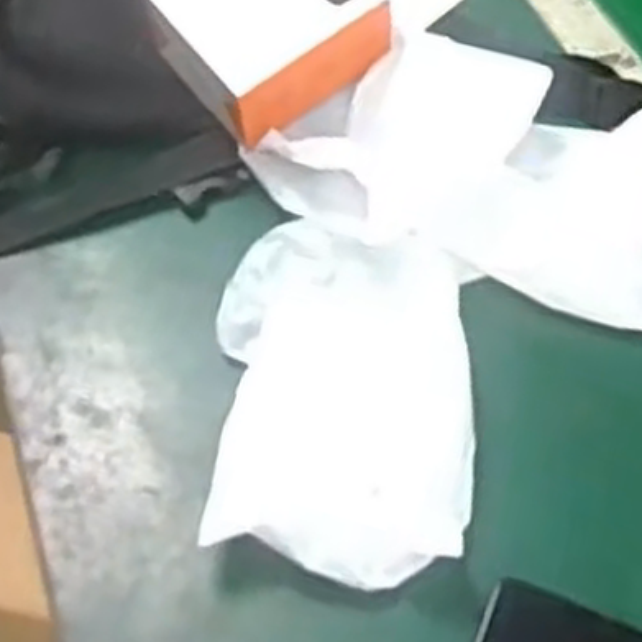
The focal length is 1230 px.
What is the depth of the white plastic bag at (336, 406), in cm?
61.3
